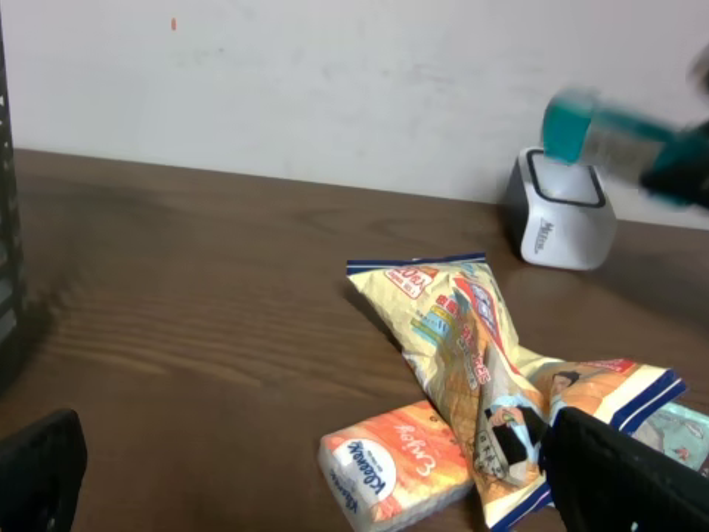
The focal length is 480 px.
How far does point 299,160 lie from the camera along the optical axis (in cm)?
59.4

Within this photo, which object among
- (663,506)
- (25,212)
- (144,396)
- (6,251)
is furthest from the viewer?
(25,212)

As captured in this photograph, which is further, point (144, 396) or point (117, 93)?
point (117, 93)

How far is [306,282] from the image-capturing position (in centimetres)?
41.8

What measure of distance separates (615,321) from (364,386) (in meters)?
0.255

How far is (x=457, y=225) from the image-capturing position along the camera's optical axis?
0.562 m

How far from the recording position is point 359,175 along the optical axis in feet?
1.988

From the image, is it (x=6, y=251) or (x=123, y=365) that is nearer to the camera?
(x=6, y=251)

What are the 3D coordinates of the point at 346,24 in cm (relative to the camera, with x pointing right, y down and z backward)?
(-1.0, -26.0, -51.6)

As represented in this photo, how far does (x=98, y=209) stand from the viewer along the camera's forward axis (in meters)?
0.469

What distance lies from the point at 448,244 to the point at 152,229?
30.2 cm

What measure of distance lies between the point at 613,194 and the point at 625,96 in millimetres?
121

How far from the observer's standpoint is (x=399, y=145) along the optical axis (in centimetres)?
58.6

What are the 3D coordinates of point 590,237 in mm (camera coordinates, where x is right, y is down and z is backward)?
(226, -28, -485)

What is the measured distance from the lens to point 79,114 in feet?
1.837

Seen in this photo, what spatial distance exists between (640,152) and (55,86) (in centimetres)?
61.3

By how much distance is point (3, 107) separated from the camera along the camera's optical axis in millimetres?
218
